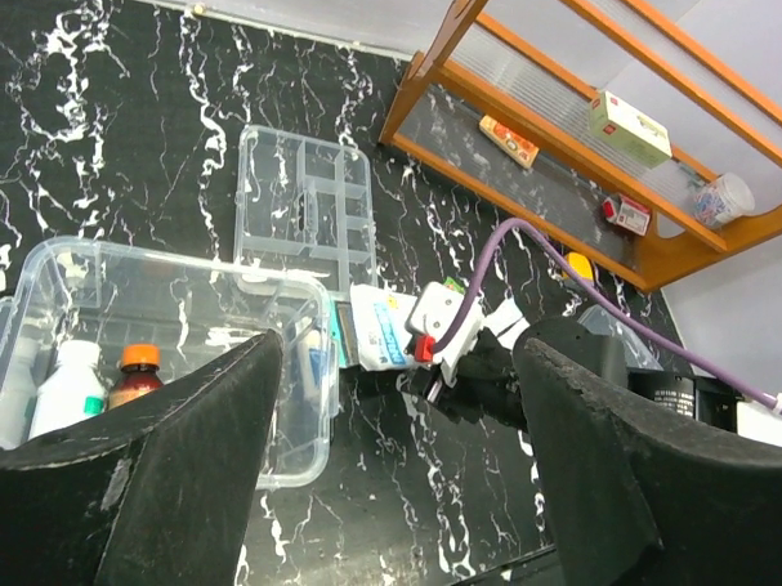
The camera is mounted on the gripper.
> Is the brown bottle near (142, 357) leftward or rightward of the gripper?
Left, as far as I can tell.
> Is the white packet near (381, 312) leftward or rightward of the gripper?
Left, as far as I can tell.
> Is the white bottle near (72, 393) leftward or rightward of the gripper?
Left, as far as I can tell.
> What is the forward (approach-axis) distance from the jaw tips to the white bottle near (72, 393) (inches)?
3.7 inches or so.
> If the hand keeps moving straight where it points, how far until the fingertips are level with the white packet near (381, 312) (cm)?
The white packet near (381, 312) is 24.2 centimeters ahead.
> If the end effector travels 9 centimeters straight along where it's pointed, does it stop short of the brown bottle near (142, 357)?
Yes
